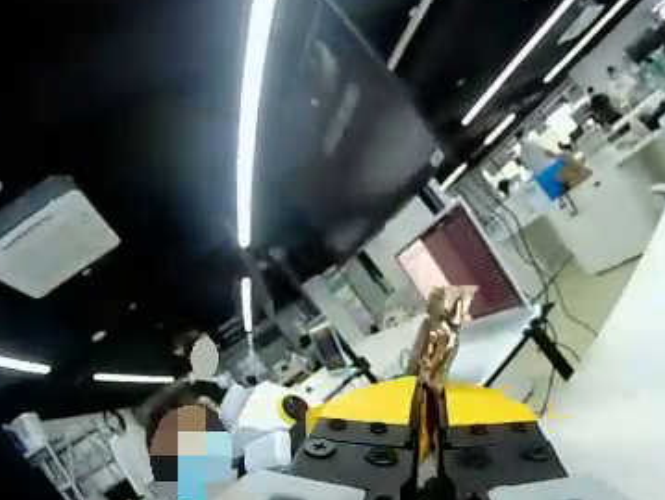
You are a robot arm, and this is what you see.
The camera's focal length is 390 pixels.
Question: How far apart are the surface at [506, 134] and the surface at [226, 86] in real space, point to point? Tell me briefly.
Answer: Estimated: 3.75 m.

Question: Compute the depth difference, the surface at [588, 30] minus the surface at [569, 215]. Tell me briefly.
Answer: Estimated 1.39 m.

Question: Say the depth of the surface at [506, 134]. Answer in a sentence.
Answer: It's 4.67 m away.

Question: What distance separates the surface at [649, 328] from the camera? Tell me briefly.
Answer: Approximately 0.48 m.

